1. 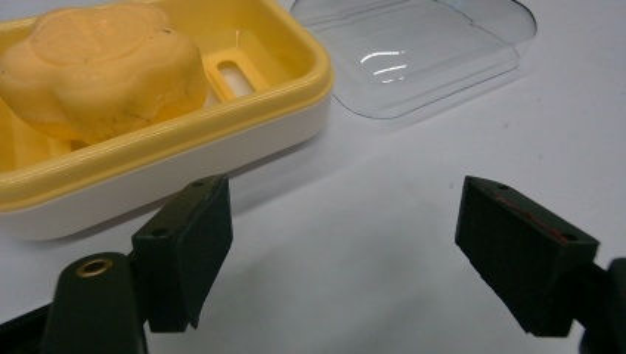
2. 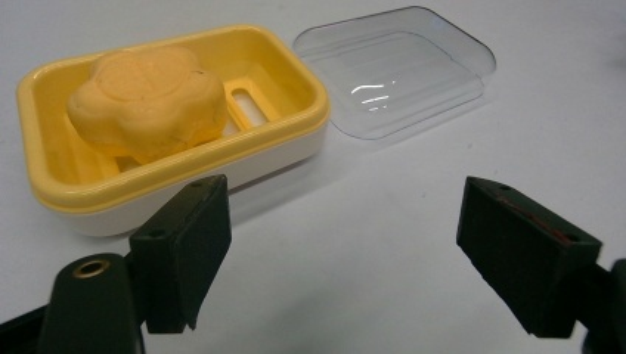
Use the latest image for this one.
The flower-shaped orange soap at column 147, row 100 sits 13.0 centimeters from the camera.
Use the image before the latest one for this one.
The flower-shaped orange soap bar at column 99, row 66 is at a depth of 10.0 centimeters.
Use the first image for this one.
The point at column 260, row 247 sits 11.6 centimeters from the camera.
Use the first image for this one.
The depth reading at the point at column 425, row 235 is 12.3 centimeters.
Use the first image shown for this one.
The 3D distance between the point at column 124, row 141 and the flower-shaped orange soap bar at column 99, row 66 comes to 2.7 centimeters.
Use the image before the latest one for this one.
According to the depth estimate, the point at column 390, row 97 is 16.9 centimeters from the camera.
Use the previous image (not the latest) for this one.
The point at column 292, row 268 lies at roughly 11.2 centimeters from the camera.
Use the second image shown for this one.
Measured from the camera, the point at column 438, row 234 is 15.8 centimeters away.
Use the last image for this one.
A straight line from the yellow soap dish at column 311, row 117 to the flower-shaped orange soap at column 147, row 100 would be 6.9 centimeters long.
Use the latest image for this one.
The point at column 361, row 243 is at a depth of 15.1 centimeters.
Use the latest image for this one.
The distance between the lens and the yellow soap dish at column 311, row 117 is 14.9 centimeters.
